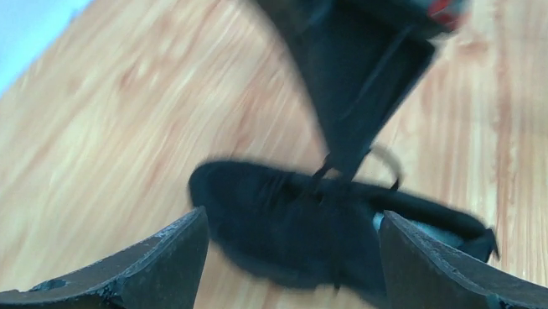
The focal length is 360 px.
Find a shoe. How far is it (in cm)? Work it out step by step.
Pixel: (271, 222)
Endpoints: (326, 284), (352, 181)
Size in pixels = √((352 − 326)² + (284 − 181)²) = 106 px
Physical size ≈ 9.0 cm
Distance from the camera = focal length × physical size ÷ size in pixels = 360 × 9.0 ÷ 106 = 30.6 cm
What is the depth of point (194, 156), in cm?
42.6
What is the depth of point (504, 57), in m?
0.51
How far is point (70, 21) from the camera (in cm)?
55.8
